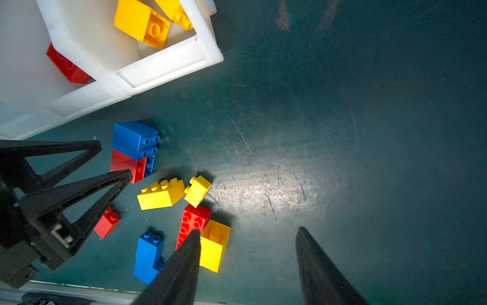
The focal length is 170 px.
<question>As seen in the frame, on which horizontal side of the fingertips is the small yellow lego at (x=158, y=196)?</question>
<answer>left</answer>
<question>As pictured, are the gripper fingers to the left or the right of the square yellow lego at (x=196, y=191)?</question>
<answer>right</answer>
